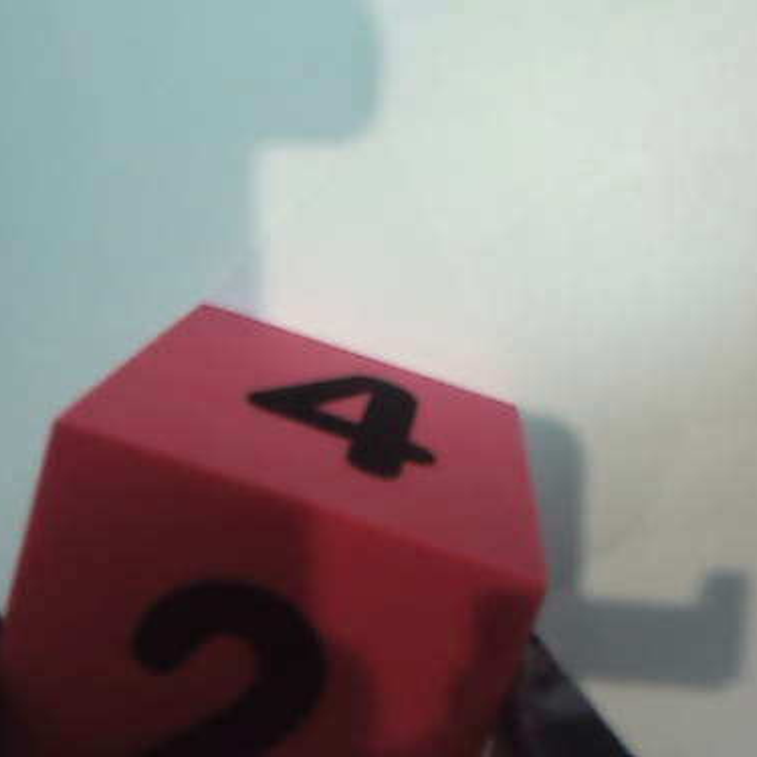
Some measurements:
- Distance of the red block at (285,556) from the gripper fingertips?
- 1.3cm.
